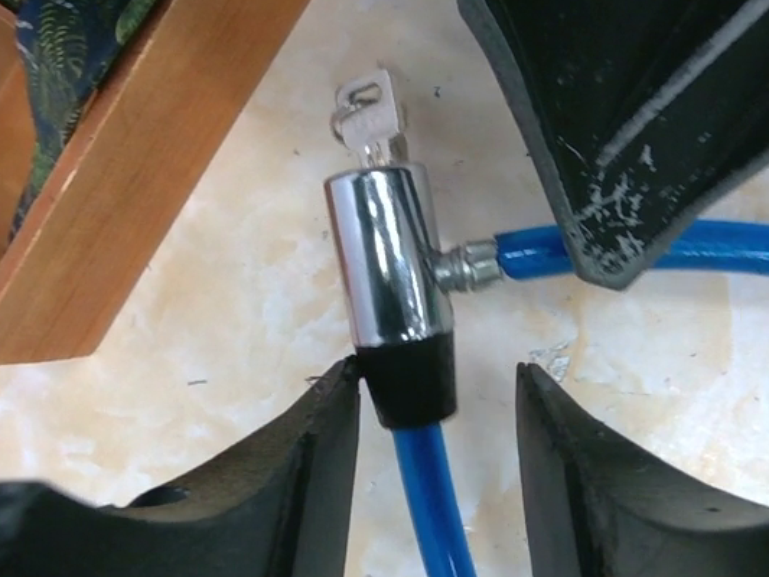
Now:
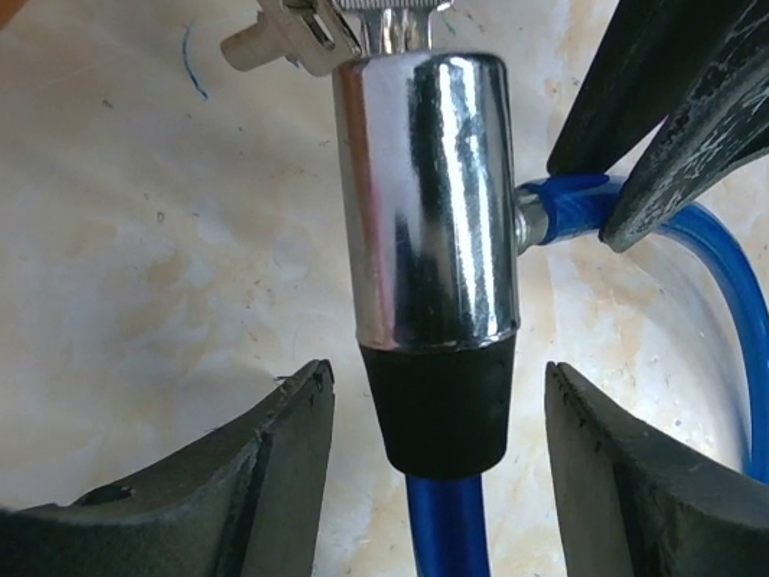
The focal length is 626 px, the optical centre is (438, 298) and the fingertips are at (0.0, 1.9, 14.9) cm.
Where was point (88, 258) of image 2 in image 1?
[279, 265]
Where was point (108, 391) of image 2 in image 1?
[284, 362]
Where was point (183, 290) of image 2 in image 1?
[337, 291]
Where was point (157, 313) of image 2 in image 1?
[318, 308]
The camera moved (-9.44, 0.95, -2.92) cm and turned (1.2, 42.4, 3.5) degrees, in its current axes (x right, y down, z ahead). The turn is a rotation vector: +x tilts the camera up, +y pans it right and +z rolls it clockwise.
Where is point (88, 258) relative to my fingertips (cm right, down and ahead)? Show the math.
Same point in image 1: (279, 265)
Lens distortion: small
With the camera's turn undone = (279, 265) rotated by (-1.2, -42.4, -3.5) degrees = (-516, 298)
Shift in x = -516 - 88 = -604 px
Pixels from centre = -516 - 438 = -954 px
Depth = (focal length * move right - pixels from centre * move ahead) / shift = (626 * (-9.44) - (-954) * (-2.92)) / (-604) = (-5909.44 - 2785.68) / (-604) = -8695.12 / (-604) = 14.4 cm
Right of the camera = (x - centre x) * depth / focal length = (88 - 438) * 14.4 / 626 = -8.1 cm
Down from the camera = (y - centre y) * depth / focal length = (258 - 298) * 14.4 / 626 = -0.9 cm
Offset = (right, down, depth) - fingertips = (-8.1, -0.9, 14.4) - (0.0, 1.9, 14.9) = (-8.1, -2.8, -0.5) cm
Is that point where the fingertips would close? no
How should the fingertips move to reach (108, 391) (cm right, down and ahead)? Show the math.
Same point in image 1: (284, 362)
Lens distortion: small
With the camera's turn undone = (284, 362) rotated by (-1.2, -42.4, -3.5) degrees = (-489, 467)
Shift in x = -489 - 108 = -597 px
Pixels from centre = -489 - 438 = -927 px
Depth = (focal length * move right - pixels from centre * move ahead) / shift = (626 * (-9.44) - (-927) * (-2.92)) / (-597) = (-5909.44 - 2706.84) / (-597) = -8616.28 / (-597) = 14.4 cm
Right of the camera = (x - centre x) * depth / focal length = (108 - 438) * 14.4 / 626 = -7.6 cm
Down from the camera = (y - centre y) * depth / focal length = (391 - 298) * 14.4 / 626 = 2.1 cm
Offset = (right, down, depth) - fingertips = (-7.6, 2.1, 14.4) - (0.0, 1.9, 14.9) = (-7.6, 0.2, -0.5) cm
Is that point where the fingertips would close? no
